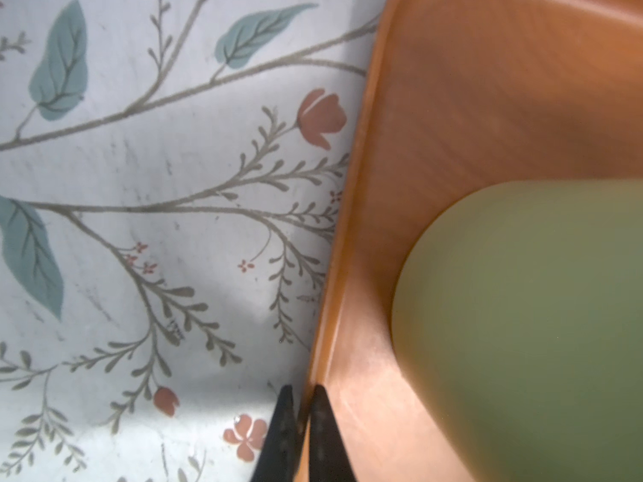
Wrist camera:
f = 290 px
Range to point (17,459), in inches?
3.6 in
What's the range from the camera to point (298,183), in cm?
9.1 cm
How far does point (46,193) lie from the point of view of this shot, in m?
0.081 m
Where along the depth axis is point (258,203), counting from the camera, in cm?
9.1 cm
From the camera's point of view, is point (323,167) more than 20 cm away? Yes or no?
no
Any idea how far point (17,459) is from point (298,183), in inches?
5.2 in
